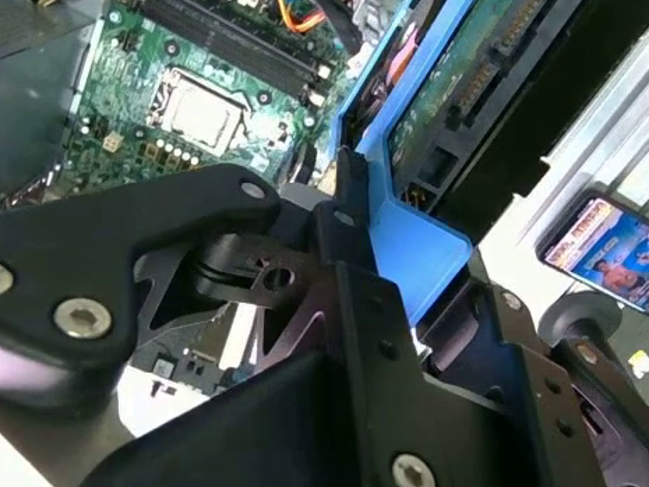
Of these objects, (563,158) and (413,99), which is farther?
(563,158)

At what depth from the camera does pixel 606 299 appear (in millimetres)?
512

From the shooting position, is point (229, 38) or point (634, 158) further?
point (634, 158)

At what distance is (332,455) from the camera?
0.226 feet

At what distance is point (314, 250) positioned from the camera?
0.351 ft

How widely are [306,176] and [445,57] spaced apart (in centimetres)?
24.4

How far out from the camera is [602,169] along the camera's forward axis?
45.4cm

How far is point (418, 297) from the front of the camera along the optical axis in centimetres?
13.2

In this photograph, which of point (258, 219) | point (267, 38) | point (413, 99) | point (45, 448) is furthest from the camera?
point (267, 38)

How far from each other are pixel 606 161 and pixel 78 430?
47.5cm

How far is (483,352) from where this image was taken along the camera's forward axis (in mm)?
110

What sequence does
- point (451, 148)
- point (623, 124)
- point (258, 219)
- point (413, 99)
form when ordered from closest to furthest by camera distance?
point (258, 219) < point (451, 148) < point (413, 99) < point (623, 124)

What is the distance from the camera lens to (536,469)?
75 millimetres

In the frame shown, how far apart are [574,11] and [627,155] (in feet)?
1.298

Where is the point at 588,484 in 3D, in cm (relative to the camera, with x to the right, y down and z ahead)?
(3.7, 3.4, 7.5)

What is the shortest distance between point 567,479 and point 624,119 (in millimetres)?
435

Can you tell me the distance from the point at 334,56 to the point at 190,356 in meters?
0.244

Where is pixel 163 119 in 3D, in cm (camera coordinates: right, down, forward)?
(-12.4, -9.7, 43.8)

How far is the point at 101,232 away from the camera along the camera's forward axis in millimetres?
81

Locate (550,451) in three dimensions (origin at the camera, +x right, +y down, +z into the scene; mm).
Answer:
(33, 30, 77)

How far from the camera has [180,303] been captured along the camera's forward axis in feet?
0.338

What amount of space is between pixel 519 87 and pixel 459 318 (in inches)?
2.09

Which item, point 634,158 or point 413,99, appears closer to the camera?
point 413,99
